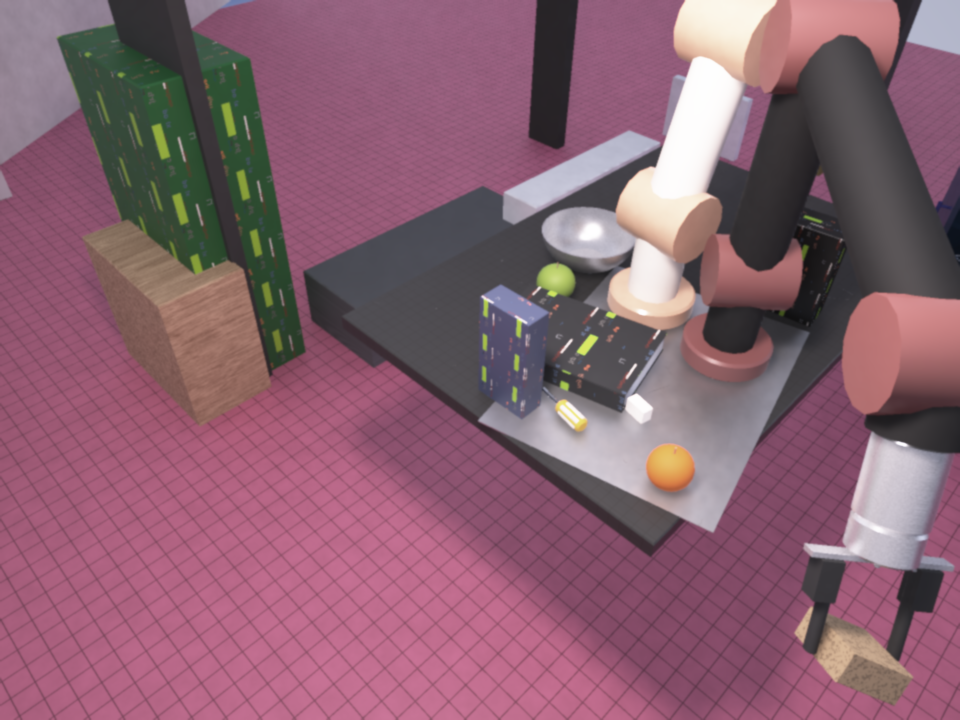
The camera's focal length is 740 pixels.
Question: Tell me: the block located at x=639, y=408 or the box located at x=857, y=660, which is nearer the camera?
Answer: The box

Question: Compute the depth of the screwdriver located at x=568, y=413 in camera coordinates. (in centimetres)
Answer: 101.5 cm

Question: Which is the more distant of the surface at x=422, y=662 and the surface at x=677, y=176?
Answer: The surface at x=422, y=662

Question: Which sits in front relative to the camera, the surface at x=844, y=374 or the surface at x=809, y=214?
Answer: The surface at x=844, y=374

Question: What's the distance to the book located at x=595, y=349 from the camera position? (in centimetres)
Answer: 109.7 cm

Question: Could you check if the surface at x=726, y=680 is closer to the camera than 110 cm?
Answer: Nope

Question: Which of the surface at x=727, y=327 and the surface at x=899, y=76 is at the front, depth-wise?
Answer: The surface at x=727, y=327

